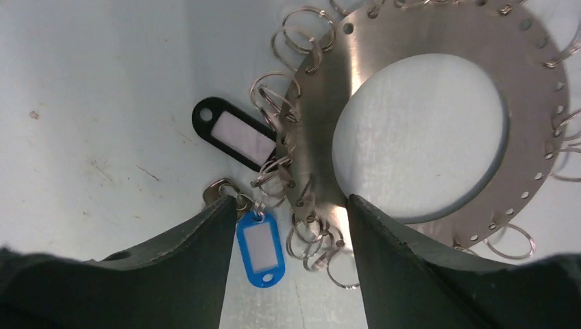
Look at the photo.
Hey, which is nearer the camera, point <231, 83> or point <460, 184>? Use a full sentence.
Checking point <231, 83> against point <460, 184>, the one with less depth is point <231, 83>.
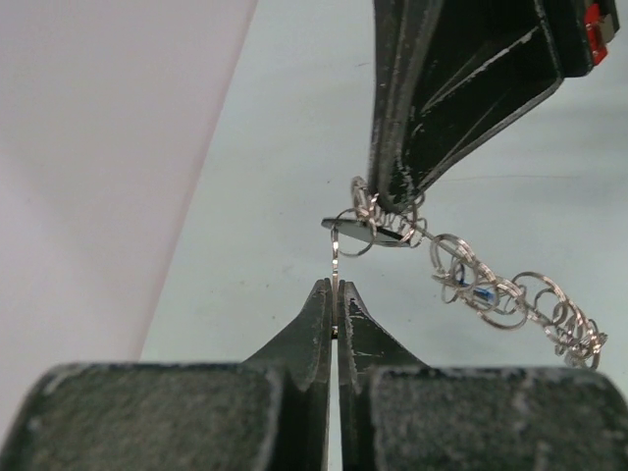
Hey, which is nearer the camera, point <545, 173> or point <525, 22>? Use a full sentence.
Checking point <545, 173> against point <525, 22>, the one with less depth is point <525, 22>.
